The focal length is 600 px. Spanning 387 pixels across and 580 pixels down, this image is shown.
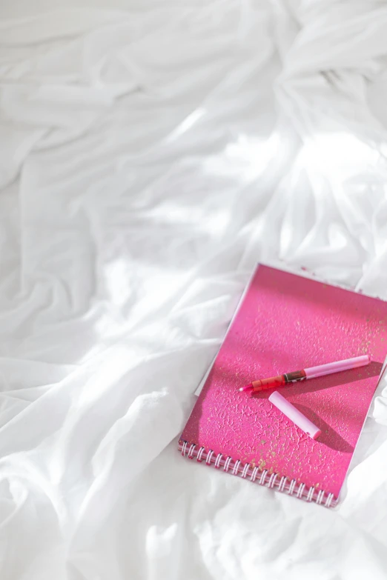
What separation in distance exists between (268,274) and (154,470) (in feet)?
1.14

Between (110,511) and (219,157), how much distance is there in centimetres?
63

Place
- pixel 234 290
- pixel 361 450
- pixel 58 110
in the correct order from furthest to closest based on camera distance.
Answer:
pixel 58 110 > pixel 234 290 > pixel 361 450

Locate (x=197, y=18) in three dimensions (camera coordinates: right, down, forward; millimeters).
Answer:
(8, -529, 1171)

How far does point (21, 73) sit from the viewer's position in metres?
1.12

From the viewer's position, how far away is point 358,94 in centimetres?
108

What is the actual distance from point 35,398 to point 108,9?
81cm

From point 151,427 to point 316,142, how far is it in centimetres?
58

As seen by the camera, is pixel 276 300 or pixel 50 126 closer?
pixel 276 300

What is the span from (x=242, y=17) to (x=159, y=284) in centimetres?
59

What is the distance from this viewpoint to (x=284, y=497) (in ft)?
2.41

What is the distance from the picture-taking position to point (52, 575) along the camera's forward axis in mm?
654

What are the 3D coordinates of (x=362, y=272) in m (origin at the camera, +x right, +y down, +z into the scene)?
(0.26, -0.03, 0.93)

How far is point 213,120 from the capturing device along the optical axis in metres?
1.09

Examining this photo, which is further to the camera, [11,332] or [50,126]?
[50,126]

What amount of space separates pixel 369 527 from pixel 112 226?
1.92 feet

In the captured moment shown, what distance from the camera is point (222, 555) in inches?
26.5

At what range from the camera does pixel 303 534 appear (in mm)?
692

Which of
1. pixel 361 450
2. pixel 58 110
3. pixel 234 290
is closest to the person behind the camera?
pixel 361 450

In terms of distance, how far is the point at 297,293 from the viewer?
91 centimetres

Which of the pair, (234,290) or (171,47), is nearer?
(234,290)

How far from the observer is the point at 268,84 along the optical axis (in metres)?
1.13

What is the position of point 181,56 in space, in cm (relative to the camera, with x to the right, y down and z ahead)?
(-2, -44, 113)
